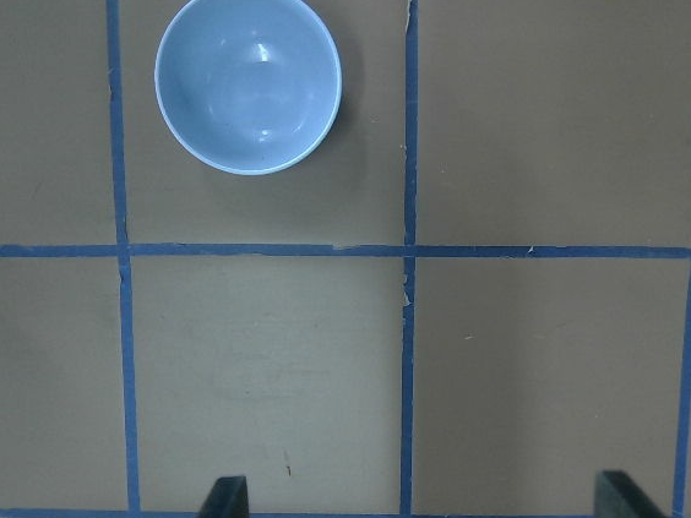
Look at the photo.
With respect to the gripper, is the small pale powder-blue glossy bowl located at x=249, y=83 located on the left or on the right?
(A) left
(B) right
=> A
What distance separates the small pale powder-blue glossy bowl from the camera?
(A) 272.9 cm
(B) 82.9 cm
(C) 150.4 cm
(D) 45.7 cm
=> D
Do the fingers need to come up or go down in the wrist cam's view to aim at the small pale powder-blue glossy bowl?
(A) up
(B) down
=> A
